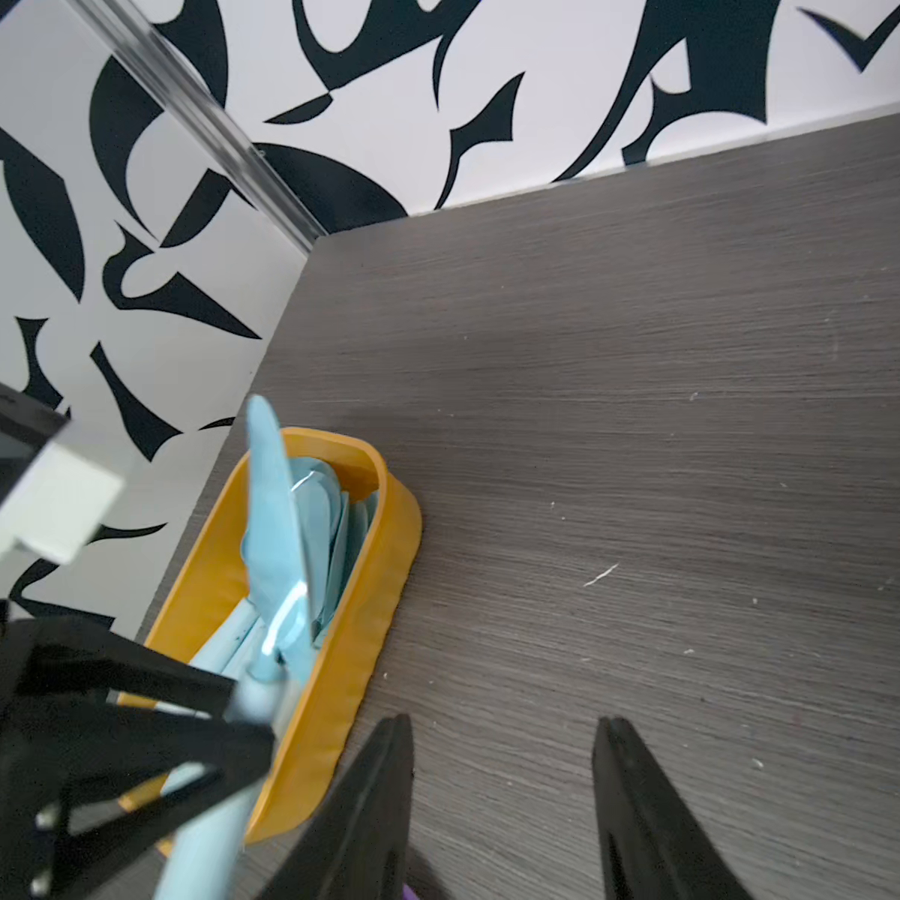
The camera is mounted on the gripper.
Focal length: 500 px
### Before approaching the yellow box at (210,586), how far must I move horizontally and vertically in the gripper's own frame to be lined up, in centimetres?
22.8 cm left, 16.4 cm down

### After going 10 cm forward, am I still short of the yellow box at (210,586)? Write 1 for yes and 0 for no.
1

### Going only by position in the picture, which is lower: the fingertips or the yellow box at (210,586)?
the fingertips

